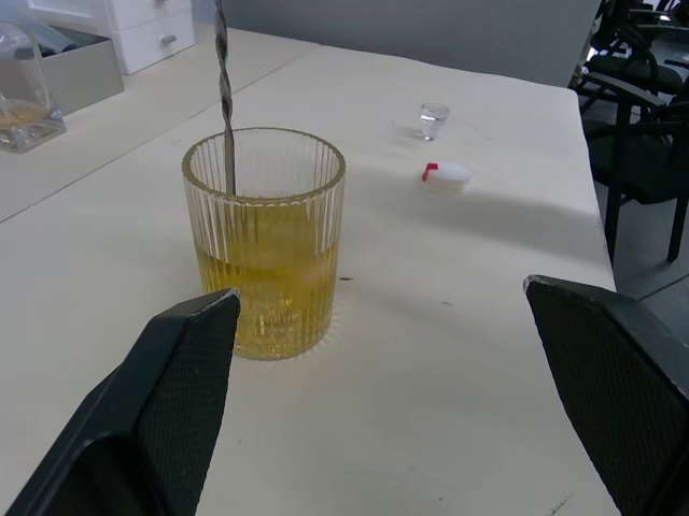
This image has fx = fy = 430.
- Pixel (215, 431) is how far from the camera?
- 0.083 metres.
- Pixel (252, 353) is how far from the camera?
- 0.213 metres.
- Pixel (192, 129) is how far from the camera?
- 0.418 metres.
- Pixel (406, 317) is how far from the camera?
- 0.246 metres.
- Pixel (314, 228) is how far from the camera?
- 0.177 metres.
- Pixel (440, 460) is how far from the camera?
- 0.182 metres.
